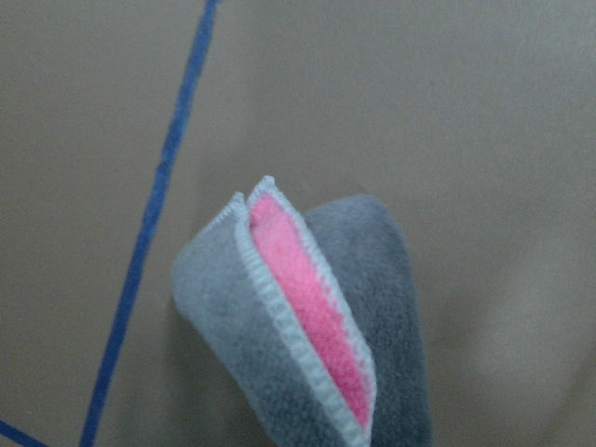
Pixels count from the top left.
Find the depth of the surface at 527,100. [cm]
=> 19.5cm
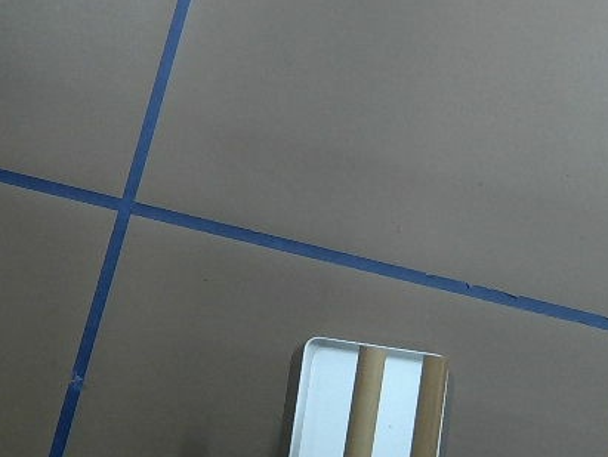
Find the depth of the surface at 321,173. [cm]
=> 53.0cm
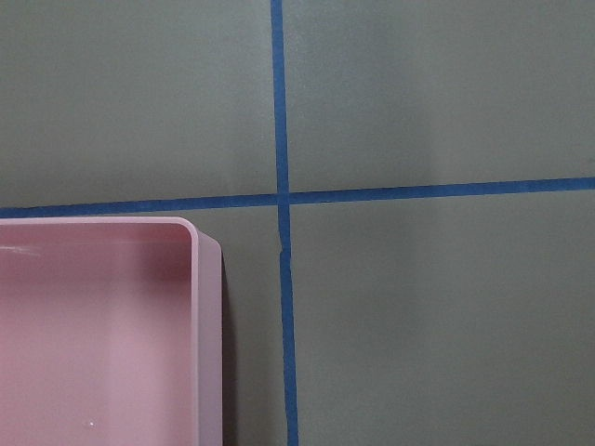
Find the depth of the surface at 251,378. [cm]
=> 36.7cm
